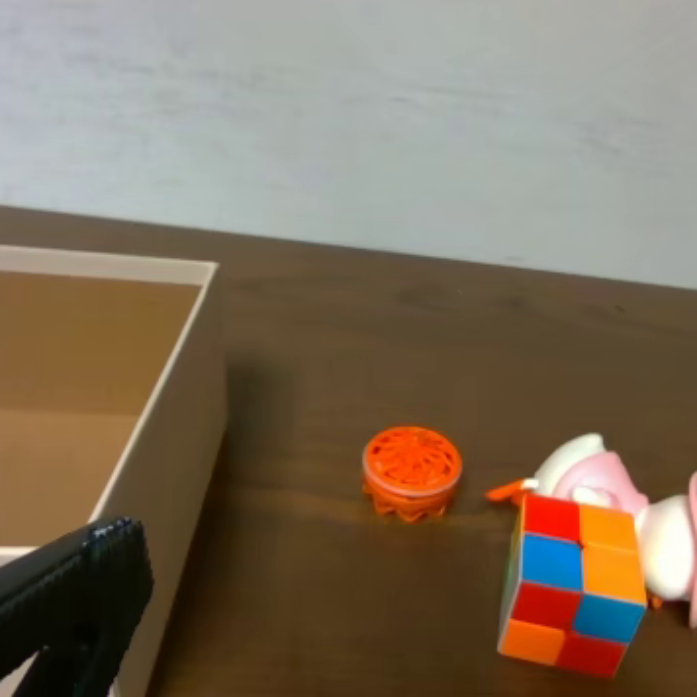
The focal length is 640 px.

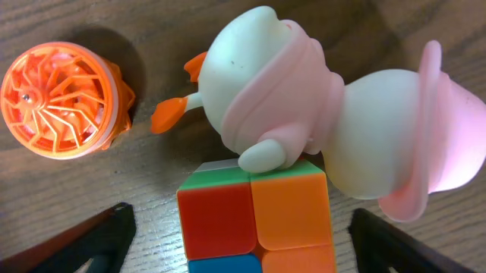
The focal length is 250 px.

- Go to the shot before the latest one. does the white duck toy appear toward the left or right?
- Right.
